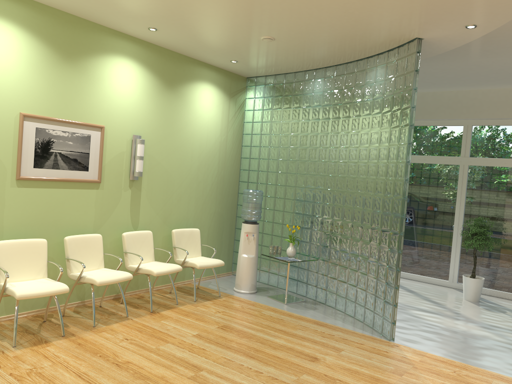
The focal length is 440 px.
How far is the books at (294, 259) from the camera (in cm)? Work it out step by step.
Opposite edges: (284, 257), (301, 260)
Physical size ~ 24.4 cm
Size in pixels = sqrt((301 - 284)**2 + (260 - 257)**2) = 17 px
Depth = focal length * physical size / size in pixels = 440 * 24.4 / 17 = 631.5 cm
